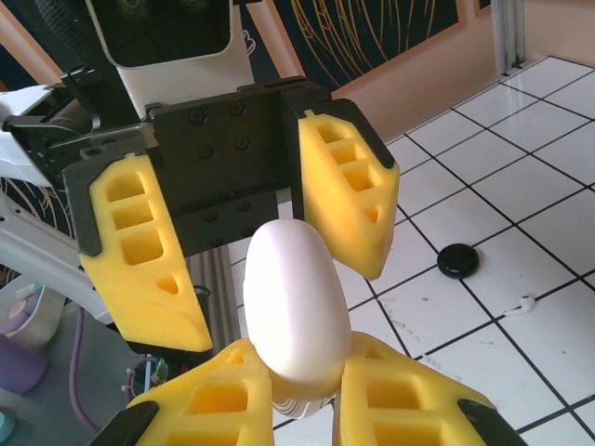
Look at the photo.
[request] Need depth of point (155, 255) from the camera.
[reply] 10.7 cm
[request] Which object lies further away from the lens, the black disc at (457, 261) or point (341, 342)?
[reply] the black disc at (457, 261)
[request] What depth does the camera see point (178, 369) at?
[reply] 50.9 cm
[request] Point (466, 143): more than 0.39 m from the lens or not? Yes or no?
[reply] yes
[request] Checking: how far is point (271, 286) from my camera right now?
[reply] 7.9 cm
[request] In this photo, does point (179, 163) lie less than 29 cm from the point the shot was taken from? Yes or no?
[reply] yes
